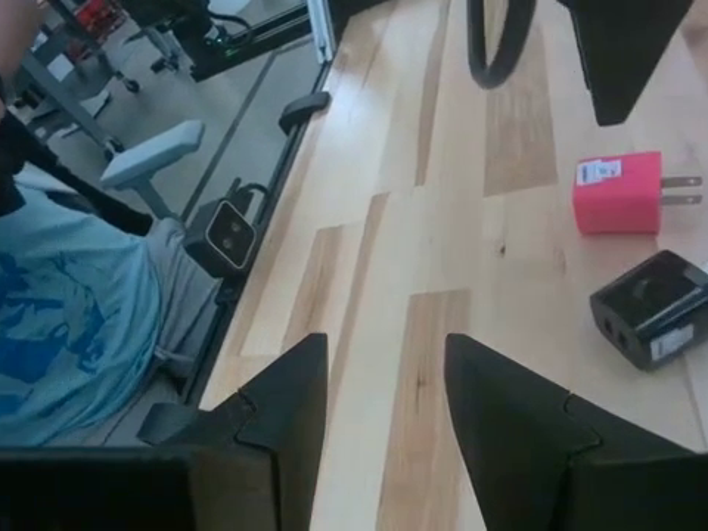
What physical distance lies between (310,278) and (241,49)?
529mm

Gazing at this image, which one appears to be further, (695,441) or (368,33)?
(368,33)

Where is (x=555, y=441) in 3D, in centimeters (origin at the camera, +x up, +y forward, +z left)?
(-2.3, 6.2, -2.6)

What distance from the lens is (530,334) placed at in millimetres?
247

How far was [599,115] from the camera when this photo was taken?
0.703 feet

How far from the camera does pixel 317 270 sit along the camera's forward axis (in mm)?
351

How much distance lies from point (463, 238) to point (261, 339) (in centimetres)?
15.3

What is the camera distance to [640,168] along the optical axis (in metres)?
0.24

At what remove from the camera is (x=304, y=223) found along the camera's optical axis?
1.293 feet

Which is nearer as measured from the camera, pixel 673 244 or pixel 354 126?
pixel 673 244

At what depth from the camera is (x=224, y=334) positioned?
13.92 inches

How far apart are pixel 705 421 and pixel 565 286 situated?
86 mm

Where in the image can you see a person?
(3, 297)

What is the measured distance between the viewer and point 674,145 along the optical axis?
280 mm

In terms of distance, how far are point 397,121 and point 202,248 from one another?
0.667 ft

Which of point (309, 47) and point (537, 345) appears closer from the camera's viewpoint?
point (537, 345)

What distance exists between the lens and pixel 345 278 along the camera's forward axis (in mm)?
333

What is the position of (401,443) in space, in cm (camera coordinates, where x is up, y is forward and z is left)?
(-8.9, 24.0, -2.4)
